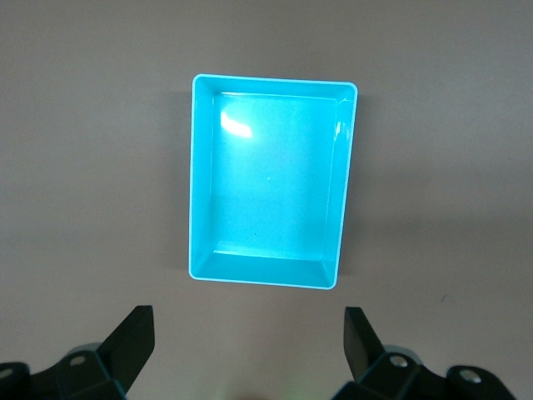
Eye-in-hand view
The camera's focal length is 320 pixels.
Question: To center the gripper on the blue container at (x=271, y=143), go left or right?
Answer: right

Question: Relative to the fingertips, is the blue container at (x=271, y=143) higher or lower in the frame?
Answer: In the frame, the blue container at (x=271, y=143) appears higher than the fingertips.

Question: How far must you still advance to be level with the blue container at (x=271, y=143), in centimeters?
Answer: 42.9 cm ahead.

